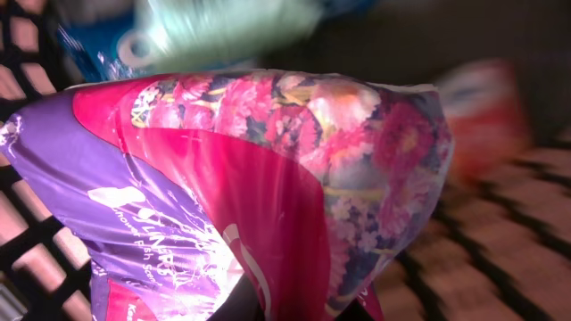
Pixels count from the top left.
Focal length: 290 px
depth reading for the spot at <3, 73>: 7 inches
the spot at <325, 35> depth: 8 inches
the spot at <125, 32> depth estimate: 7 inches
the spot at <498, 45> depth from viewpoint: 8 inches
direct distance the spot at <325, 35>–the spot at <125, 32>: 5 inches
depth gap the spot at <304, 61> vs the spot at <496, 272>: 2 inches
